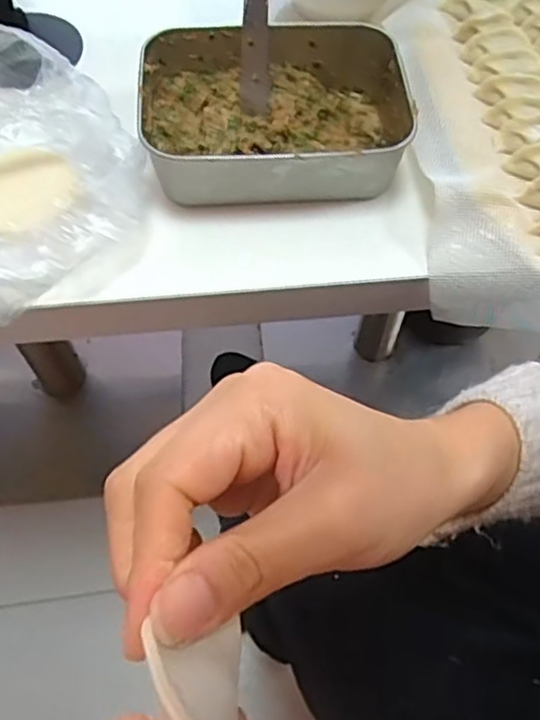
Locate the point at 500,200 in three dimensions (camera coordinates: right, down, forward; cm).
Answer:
(15.4, -10.6, 42.4)

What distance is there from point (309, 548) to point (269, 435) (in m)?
0.032

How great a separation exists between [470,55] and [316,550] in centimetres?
45.5

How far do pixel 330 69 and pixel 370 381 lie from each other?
773 millimetres

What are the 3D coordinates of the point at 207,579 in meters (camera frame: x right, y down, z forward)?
(-0.016, 0.056, 0.180)

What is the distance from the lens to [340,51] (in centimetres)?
46.4

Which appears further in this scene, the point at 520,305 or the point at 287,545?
the point at 520,305

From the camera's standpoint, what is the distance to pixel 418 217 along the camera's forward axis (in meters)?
0.441

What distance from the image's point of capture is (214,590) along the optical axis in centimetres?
18.0

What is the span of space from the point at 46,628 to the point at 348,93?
87.6 centimetres

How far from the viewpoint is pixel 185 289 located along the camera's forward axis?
41.6cm

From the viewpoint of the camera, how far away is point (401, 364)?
118.1cm

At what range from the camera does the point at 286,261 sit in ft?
1.401

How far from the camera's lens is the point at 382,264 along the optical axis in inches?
16.93

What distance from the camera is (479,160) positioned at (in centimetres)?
44.9

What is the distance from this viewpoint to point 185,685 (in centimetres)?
17.2

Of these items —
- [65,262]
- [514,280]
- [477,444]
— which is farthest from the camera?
[514,280]

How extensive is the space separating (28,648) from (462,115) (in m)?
0.934

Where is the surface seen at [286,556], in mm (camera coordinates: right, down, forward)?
(5, 52, 184)

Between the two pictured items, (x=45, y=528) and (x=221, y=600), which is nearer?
(x=221, y=600)

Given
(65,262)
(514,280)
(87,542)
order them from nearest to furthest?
(65,262), (514,280), (87,542)

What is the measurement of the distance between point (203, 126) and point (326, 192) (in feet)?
0.311

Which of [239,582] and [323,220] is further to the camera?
[323,220]
